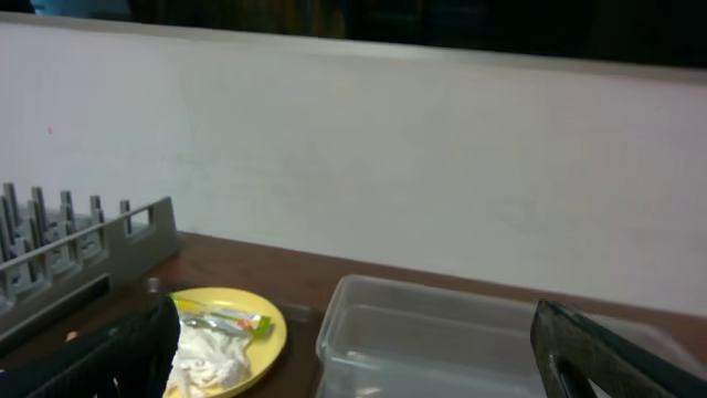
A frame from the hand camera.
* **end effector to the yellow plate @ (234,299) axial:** 29.7 centimetres
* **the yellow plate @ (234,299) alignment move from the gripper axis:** 15.3 centimetres left and 24.4 centimetres down
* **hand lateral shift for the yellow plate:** 15.3 centimetres left
